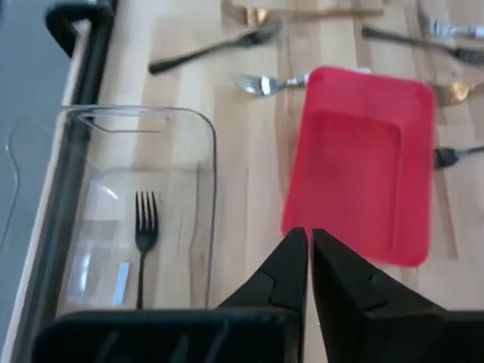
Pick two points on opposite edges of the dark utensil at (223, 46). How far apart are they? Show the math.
Physical span: about 17.9 cm
Opposite edges: (150, 72), (281, 27)
Apparent span = sqrt((281 - 150)^2 + (72 - 27)^2) = 139 px
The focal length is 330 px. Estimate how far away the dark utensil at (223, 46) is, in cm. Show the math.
Depth = focal length * physical span / apparent span = 330 * 17.9 / 139 = 42.5 cm
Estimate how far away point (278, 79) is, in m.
0.40
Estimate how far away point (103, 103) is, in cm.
38.8
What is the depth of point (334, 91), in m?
0.36
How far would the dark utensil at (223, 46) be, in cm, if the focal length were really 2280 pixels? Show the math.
Depth = focal length * physical span / apparent span = 2280 * 17.9 / 139 = 293.6 cm
